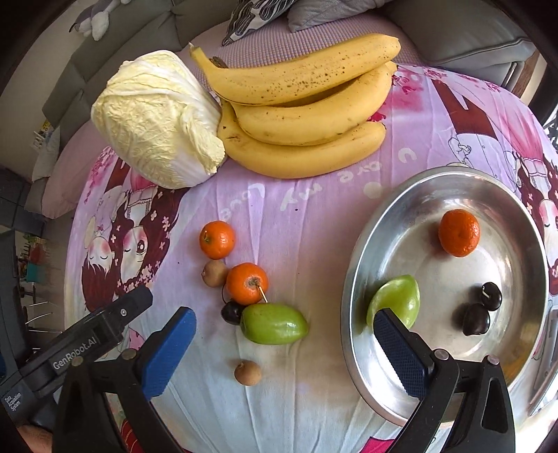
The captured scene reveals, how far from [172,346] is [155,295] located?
0.639 feet

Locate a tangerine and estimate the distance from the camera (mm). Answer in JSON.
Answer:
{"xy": [459, 232], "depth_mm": 127}

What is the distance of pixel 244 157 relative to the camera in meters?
0.193

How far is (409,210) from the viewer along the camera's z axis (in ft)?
0.521

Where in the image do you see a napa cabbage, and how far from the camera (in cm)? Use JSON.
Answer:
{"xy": [157, 118], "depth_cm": 11.8}

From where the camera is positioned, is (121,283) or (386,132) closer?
(386,132)

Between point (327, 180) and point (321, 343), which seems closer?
point (321, 343)

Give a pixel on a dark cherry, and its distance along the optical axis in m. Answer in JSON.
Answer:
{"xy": [232, 313], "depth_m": 0.183}

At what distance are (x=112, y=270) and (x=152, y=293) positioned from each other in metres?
0.127

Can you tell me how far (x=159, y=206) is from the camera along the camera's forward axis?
25.9 cm

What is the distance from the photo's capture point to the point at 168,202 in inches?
10.02

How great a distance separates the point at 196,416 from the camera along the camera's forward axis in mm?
185

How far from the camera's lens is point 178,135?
0.143 metres

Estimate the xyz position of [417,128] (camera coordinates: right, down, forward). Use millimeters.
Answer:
(154, -135, 182)

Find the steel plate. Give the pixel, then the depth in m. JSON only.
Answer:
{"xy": [363, 265], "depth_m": 0.152}

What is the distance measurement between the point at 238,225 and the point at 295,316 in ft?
0.352

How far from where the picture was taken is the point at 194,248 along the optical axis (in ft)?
0.746

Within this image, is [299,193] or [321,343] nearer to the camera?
[321,343]

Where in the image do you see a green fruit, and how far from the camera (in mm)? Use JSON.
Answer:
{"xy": [274, 323], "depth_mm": 160}

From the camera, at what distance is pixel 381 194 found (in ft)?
0.587

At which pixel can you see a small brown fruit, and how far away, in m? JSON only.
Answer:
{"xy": [215, 273], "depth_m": 0.193}

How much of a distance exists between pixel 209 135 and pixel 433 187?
0.191 metres

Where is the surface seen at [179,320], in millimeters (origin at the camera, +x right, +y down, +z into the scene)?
(-49, 35, 88)
